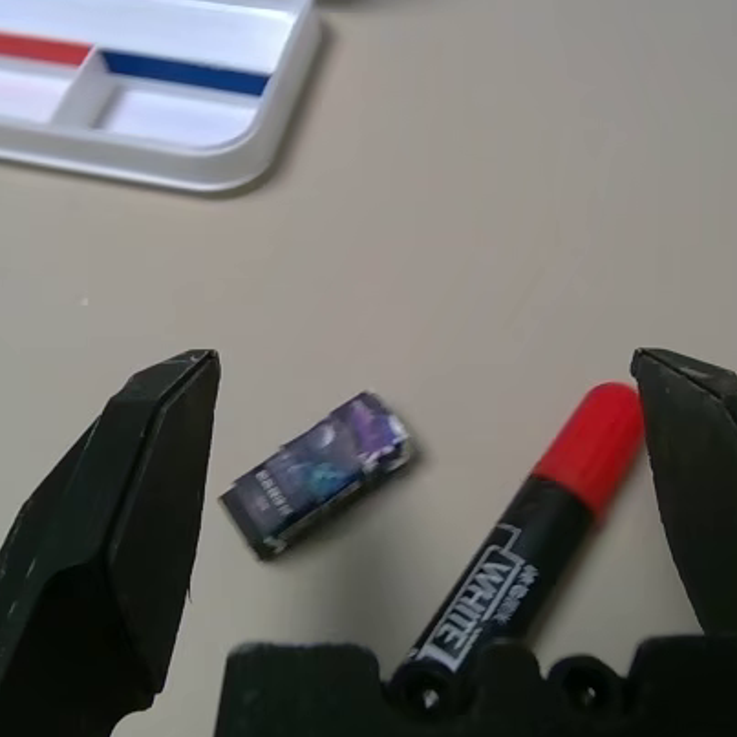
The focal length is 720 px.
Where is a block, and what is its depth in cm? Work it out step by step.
Position in the image: (320, 472)
Edge pixels: (237, 529), (398, 417)
Span in pixels = sqrt((398 - 237)^2 + (529 - 417)^2) = 196 px
Actual span ≈ 4.2 cm
Distance = focal length * actual span / span in pixels = 720 * 4.2 / 196 = 15.4 cm
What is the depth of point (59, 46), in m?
0.234
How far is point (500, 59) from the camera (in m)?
0.233
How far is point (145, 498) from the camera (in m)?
0.087
